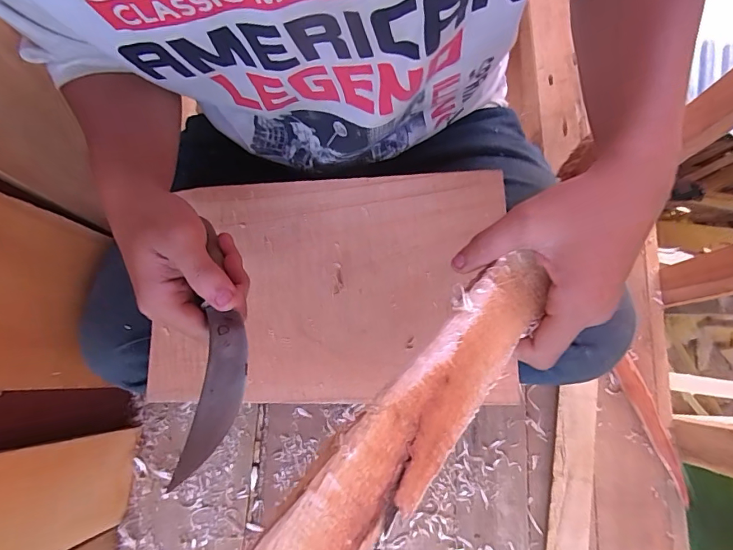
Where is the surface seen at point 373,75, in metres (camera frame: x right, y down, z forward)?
(0.005, -0.152, 0.342)

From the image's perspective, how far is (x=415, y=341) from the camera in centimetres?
39.0

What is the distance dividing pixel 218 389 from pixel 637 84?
30.7 centimetres

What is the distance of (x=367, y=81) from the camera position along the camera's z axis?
0.349 meters

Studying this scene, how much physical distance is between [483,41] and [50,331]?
0.469 m

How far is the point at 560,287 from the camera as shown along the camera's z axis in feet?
0.856

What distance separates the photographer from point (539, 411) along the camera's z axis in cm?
59.5

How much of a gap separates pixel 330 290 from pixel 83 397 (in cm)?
35.3

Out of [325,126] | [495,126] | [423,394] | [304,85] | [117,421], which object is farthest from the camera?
[117,421]

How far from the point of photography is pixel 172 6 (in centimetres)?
27.6

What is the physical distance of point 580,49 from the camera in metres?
0.343

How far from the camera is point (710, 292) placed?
0.545 m

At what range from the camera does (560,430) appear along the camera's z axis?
580mm

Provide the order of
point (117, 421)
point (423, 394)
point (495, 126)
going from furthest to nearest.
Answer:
1. point (117, 421)
2. point (495, 126)
3. point (423, 394)

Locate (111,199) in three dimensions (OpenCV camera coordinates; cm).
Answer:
(-17.2, -5.1, 30.3)

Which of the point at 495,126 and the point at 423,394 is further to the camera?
the point at 495,126

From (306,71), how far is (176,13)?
0.096 meters

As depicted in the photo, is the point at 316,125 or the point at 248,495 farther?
the point at 248,495

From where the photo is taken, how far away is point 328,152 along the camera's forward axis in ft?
1.401

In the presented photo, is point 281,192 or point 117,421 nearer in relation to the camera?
point 281,192

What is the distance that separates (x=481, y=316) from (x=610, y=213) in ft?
0.313

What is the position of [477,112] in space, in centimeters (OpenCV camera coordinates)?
(12.7, -18.7, 51.4)

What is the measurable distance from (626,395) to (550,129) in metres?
0.373
